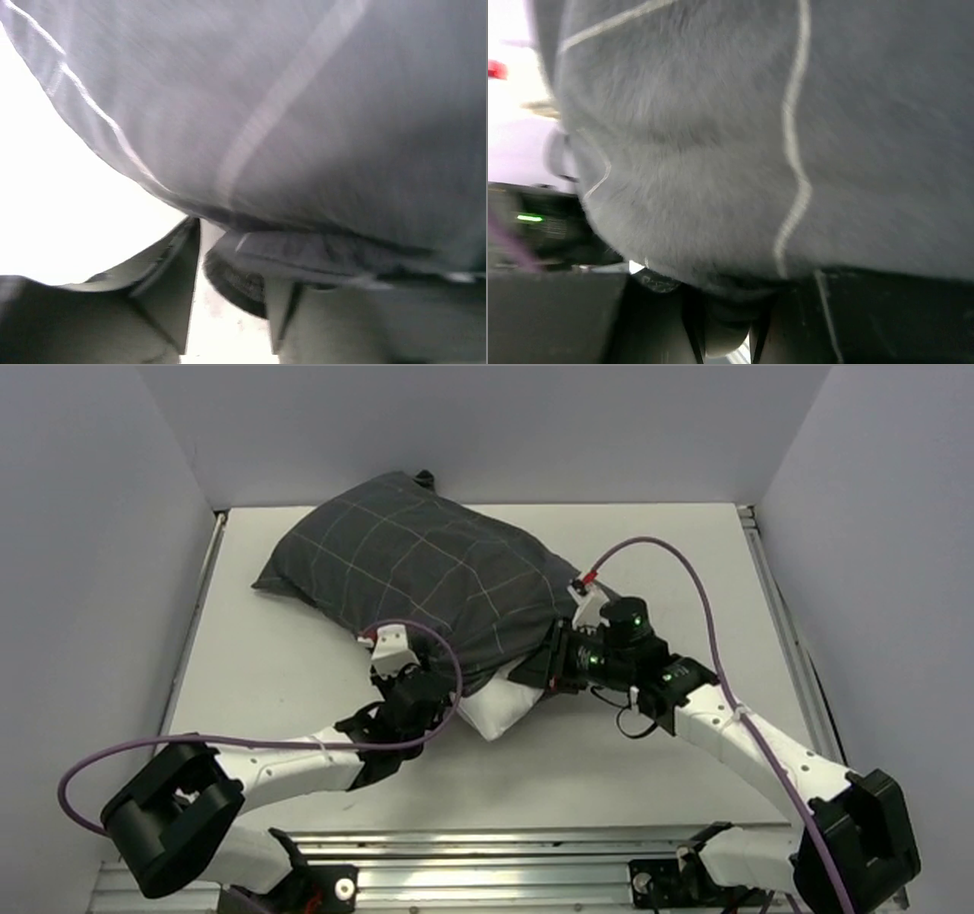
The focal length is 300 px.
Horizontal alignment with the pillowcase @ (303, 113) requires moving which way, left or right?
Right
